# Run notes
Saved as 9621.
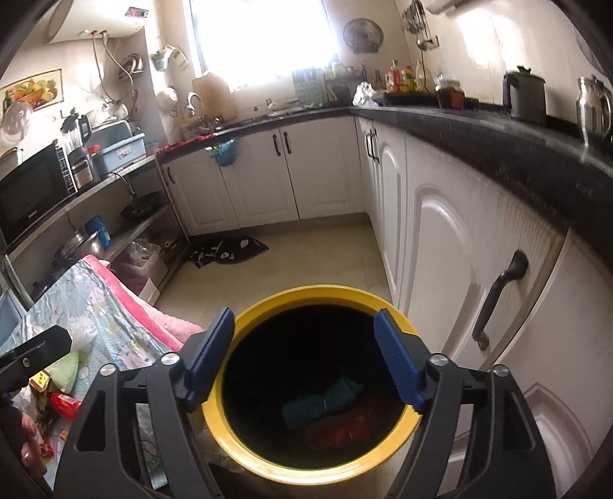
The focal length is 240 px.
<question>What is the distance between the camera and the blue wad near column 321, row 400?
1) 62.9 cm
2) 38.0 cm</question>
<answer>2</answer>
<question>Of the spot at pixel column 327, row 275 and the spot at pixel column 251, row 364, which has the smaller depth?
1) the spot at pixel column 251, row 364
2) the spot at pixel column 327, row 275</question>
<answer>1</answer>
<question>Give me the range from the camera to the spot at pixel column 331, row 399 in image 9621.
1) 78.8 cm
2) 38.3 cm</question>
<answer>2</answer>
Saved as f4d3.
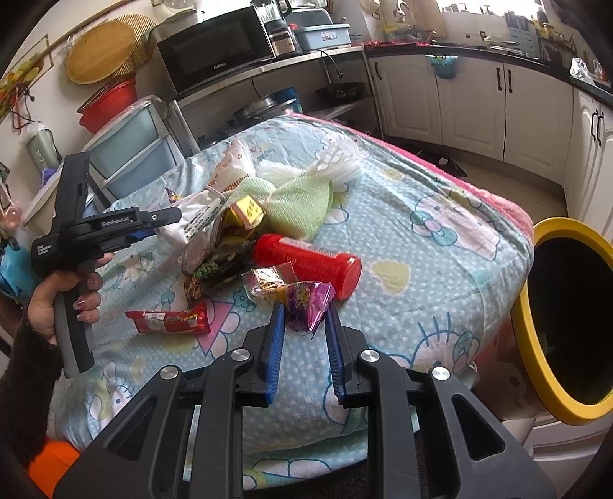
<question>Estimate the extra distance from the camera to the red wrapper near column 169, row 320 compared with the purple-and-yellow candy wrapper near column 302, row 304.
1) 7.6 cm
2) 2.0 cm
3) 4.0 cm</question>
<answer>1</answer>
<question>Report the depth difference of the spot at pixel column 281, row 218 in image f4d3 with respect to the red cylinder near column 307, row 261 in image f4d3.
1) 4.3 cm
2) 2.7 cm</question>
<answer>1</answer>
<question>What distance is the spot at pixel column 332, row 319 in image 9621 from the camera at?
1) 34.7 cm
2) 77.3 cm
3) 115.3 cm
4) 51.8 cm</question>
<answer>1</answer>
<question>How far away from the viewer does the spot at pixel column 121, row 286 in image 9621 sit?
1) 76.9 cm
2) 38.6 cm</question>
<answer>2</answer>
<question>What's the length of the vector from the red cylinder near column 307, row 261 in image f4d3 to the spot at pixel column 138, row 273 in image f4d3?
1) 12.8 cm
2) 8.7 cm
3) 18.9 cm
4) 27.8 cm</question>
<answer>4</answer>
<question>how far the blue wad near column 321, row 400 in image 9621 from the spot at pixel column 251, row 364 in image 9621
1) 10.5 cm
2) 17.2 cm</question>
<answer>2</answer>
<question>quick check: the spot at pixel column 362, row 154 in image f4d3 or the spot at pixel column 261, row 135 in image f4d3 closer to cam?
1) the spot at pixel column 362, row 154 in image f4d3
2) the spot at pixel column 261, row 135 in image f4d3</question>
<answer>1</answer>
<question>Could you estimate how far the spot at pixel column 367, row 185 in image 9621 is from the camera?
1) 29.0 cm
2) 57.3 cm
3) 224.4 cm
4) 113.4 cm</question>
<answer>4</answer>
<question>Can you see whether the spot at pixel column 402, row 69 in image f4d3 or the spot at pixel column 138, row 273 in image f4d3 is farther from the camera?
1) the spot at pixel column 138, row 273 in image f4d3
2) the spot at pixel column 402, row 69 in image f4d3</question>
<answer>2</answer>
